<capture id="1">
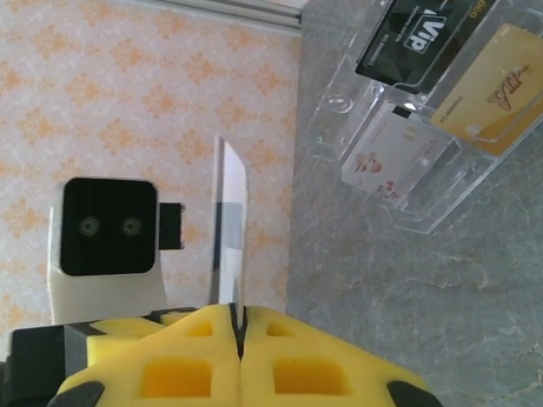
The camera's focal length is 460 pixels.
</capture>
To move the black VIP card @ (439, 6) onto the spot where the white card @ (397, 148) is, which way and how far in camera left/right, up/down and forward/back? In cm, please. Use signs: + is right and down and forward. [-0.6, 9.3, 6.6]
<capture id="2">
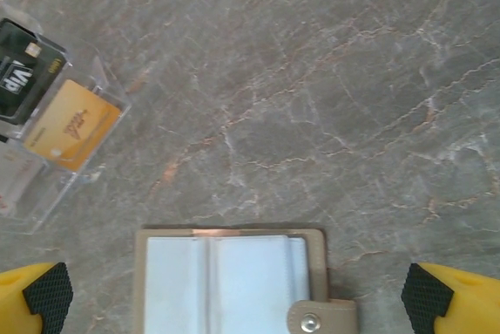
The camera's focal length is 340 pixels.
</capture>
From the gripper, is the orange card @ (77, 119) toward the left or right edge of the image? left
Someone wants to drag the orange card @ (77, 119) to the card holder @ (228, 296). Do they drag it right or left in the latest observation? right
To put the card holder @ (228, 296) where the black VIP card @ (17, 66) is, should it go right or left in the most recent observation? left
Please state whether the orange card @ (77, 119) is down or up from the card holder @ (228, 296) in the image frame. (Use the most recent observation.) up
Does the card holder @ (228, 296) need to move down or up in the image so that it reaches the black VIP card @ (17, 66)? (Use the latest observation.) up
